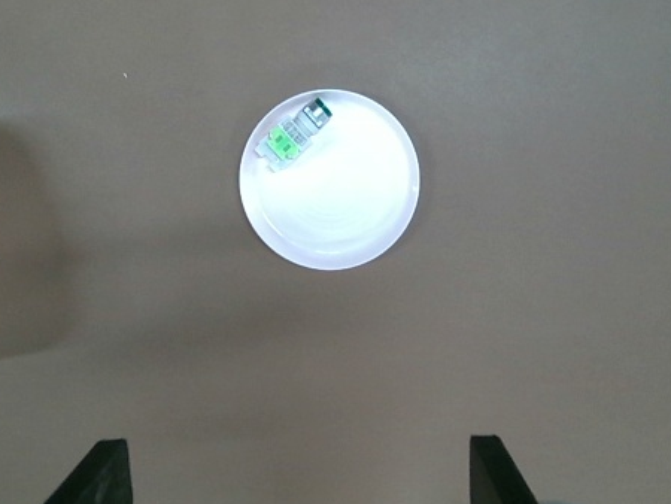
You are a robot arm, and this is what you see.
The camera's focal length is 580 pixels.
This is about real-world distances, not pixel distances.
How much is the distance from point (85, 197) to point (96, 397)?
The direct distance between point (85, 197) and point (96, 397) works out to 0.229m.
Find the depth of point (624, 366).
Seen from the camera, point (624, 366) lies at a depth of 0.635m.
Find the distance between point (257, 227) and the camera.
The camera is separated from point (257, 227) by 0.602m.
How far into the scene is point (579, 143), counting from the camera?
Point (579, 143) appears at a camera distance of 0.589m.
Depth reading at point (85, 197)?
Looking through the camera, point (85, 197) is about 0.616m away.
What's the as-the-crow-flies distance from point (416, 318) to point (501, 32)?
Going straight from point (416, 318) to point (501, 32) covers 0.309m.
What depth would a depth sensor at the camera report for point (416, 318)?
From the viewpoint of this photo, point (416, 318) is 0.631m away.
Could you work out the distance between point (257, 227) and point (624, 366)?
Going straight from point (257, 227) to point (624, 366) covers 0.429m.
